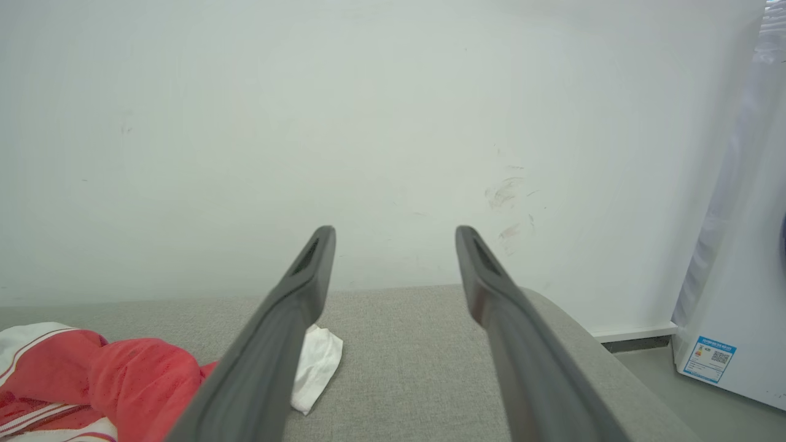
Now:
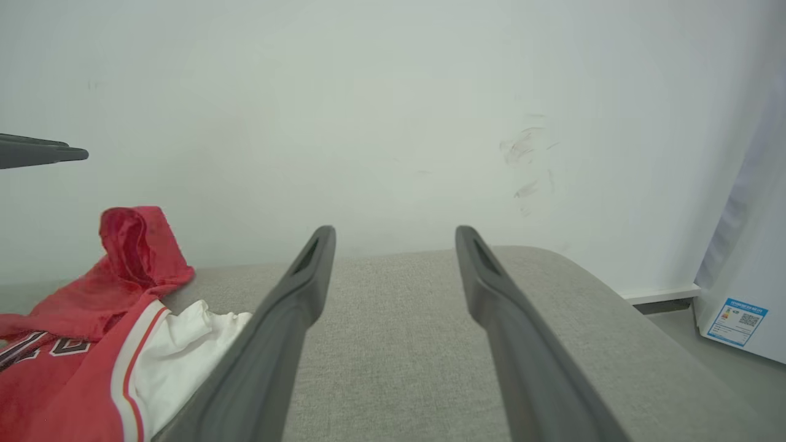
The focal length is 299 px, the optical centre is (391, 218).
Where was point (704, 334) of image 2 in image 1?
[680, 370]
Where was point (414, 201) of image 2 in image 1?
[408, 240]
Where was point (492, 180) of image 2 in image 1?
[478, 223]
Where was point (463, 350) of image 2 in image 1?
[445, 374]
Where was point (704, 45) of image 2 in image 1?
[663, 109]
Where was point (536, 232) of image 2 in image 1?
[520, 270]
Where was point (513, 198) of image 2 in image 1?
[498, 239]
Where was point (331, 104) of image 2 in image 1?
[337, 154]
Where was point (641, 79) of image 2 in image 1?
[608, 138]
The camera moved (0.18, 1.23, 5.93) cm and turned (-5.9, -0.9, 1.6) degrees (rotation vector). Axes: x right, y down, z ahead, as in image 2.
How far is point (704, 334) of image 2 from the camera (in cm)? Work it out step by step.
Match in image 1: (680, 370)
Lens distortion: too large to triangulate
Depth ≈ 64.7 cm
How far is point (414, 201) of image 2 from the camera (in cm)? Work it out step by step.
Match in image 1: (408, 240)
Lens distortion: small
Corrected for the turn = (408, 240) rotated by (5.9, 0.9, -1.6) degrees = (413, 209)
Shift in y = 209 - 201 = 8 px, too small to triangulate
Depth ≈ 58.4 cm
